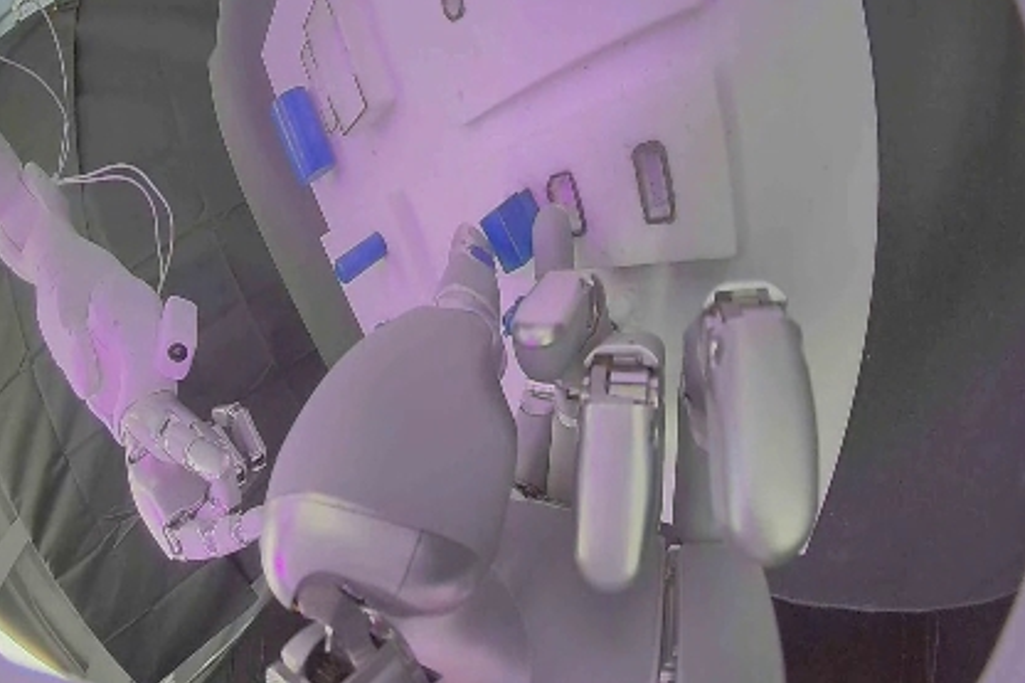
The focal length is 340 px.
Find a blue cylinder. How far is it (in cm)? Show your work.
Position in the image: (299, 126)
Endpoints: (286, 91), (319, 176)
Span in pixels = √((319 − 286)² + (176 − 91)²) = 91 px
True span ≈ 6.3 cm
Distance = focal length × true span / span in pixels = 340 × 6.3 / 91 = 23.5 cm
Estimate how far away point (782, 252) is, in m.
0.090
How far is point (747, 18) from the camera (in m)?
0.068
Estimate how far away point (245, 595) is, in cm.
76.0
